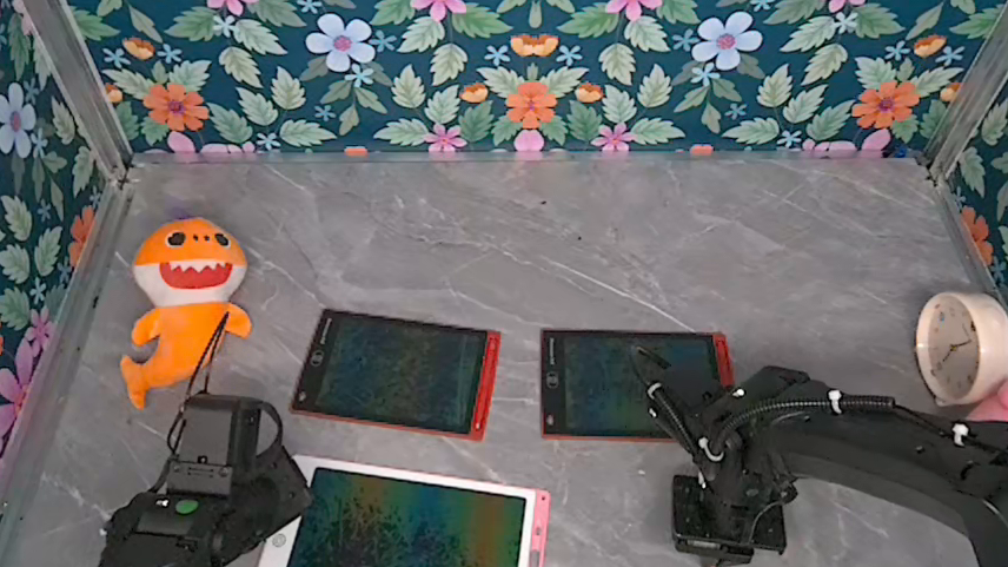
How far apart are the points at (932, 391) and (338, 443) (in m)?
0.68
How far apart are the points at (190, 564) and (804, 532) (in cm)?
61.9
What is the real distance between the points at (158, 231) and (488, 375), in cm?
42.5
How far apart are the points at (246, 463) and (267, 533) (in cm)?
11.4
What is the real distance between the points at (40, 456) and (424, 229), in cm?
52.4
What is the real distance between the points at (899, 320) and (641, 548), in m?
0.45
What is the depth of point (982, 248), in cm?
118.5
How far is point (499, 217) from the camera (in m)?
1.16
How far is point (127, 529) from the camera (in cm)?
59.9
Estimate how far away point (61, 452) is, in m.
0.95
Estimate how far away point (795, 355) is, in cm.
103.2
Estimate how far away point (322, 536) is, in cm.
88.7
